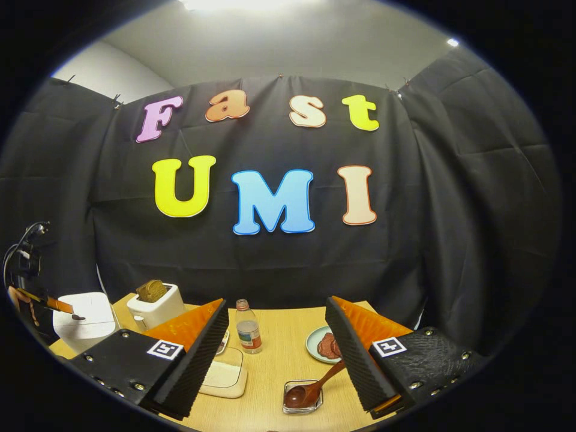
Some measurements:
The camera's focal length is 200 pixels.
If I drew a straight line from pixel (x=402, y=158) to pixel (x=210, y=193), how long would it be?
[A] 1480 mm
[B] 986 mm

[B]

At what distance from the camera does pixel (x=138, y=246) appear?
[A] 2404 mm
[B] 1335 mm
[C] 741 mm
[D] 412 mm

[C]

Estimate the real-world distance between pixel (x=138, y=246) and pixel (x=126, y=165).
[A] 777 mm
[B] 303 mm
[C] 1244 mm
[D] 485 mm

[D]

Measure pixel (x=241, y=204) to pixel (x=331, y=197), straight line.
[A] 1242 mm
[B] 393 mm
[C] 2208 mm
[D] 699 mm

[B]

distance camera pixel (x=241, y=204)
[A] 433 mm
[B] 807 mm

[B]

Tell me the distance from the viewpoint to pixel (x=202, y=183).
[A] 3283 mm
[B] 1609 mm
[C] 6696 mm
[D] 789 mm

[D]

